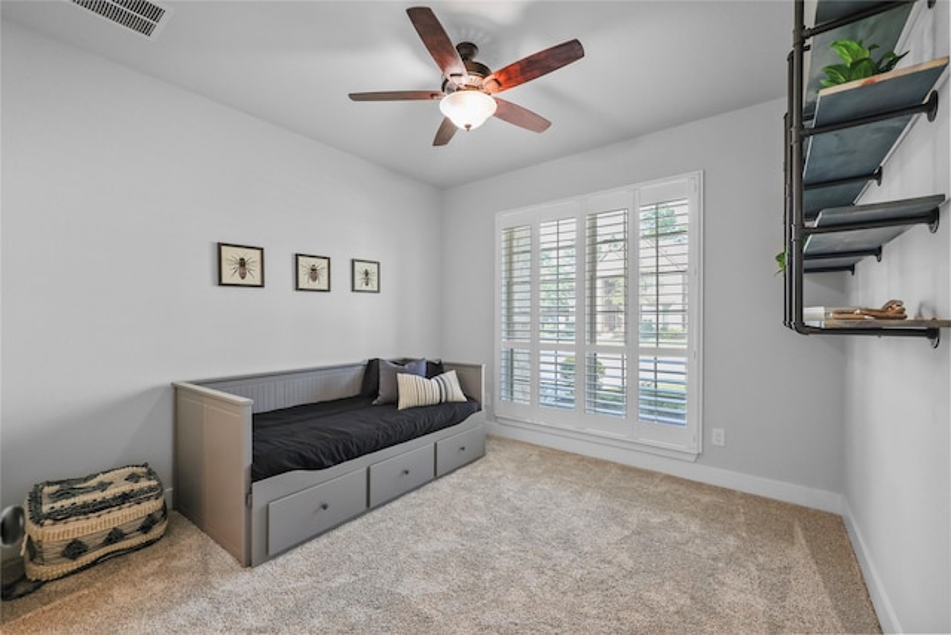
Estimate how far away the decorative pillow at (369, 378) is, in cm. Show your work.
Endpoints: (373, 358), (368, 398)
True span ≈ 36.1 cm
Apparent span = √((373 − 368)² + (398 − 358)²) = 40 px
Focal length ≈ 420 px
Depth = focal length × true span ÷ apparent span = 420 × 36.1 ÷ 40 = 379.1 cm
